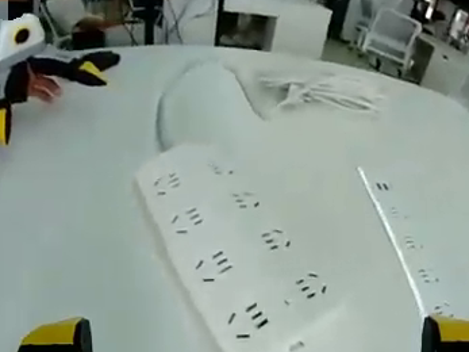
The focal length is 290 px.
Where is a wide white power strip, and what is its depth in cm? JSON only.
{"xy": [252, 279], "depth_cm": 18.3}
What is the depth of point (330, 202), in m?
0.294
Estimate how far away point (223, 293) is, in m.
0.179
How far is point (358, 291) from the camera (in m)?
0.223
